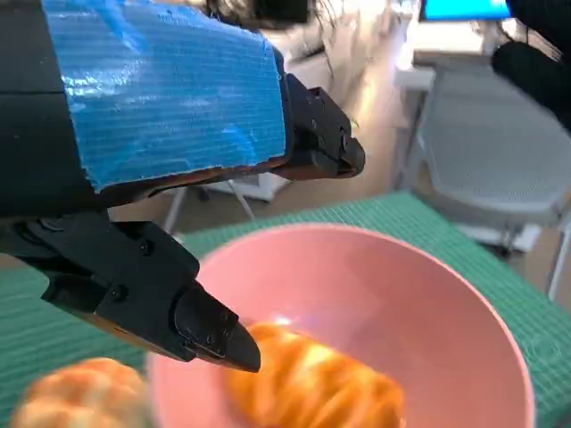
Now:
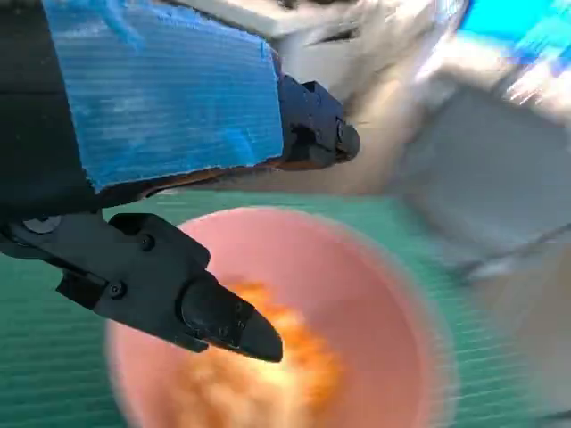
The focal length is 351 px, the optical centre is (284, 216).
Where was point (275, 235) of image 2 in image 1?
[291, 255]
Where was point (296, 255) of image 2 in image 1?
[319, 270]
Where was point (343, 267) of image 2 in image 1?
[372, 269]
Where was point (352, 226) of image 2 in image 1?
[371, 227]
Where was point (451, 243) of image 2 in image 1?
[476, 221]
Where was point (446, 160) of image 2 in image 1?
[446, 140]
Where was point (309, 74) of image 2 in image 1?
hidden
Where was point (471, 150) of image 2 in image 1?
[469, 123]
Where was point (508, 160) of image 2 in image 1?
[509, 122]
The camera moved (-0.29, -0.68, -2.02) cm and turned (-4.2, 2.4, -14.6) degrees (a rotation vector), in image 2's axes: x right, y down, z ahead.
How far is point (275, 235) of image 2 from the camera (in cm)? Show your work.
Same point in image 1: (291, 255)
Lens distortion: small
Without the rotation = (291, 255) rotated by (4.2, -2.4, 14.6) degrees = (270, 228)
Parallax in y = 228 − 235 = -7 px, too small to triangulate
Depth ≈ 29.2 cm
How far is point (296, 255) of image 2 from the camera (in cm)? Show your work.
Same point in image 1: (319, 270)
Lens distortion: small
Without the rotation = (319, 270) rotated by (4.2, -2.4, 14.6) degrees = (293, 249)
Parallax in y = 249 − 255 = -6 px, too small to triangulate
Depth ≈ 30.0 cm
